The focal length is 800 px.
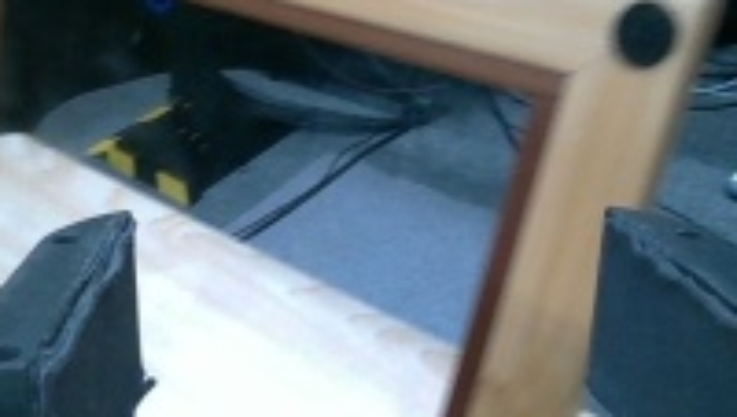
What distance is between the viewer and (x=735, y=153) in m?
1.678

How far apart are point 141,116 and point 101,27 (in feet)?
0.090

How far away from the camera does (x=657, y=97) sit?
0.138 meters

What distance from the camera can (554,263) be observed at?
5.93 inches

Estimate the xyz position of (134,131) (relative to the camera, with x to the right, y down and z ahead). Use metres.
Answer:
(-0.065, -0.022, 0.218)

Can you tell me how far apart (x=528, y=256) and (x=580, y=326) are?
0.016 m

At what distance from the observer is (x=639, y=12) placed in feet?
0.449

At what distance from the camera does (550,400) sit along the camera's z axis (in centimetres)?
15.5

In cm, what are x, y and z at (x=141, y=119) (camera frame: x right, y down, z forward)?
(-6.2, -2.4, 21.6)

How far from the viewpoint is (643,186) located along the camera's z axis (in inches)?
5.56

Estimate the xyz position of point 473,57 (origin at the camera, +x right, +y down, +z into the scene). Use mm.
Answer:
(19, -28, 153)

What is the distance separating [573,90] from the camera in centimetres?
14.4

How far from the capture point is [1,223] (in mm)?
261

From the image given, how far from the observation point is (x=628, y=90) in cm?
13.9
